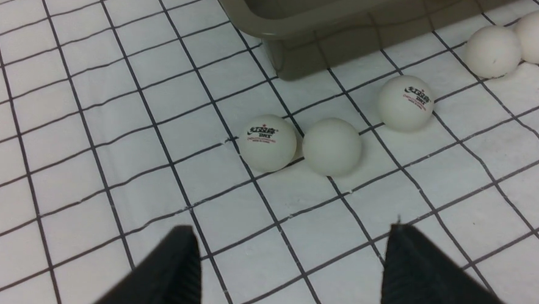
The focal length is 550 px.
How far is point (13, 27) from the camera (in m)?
0.49
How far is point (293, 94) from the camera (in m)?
0.43
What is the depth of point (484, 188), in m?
0.37
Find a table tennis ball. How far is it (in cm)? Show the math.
Location: (332, 144)
Edge pixels: (302, 147), (362, 147)
Apparent size = 362 − 302 = 60 px
Actual size ≈ 4.0 cm
Distance = focal length × actual size / apparent size = 550 × 4.0 / 60 = 36.7 cm
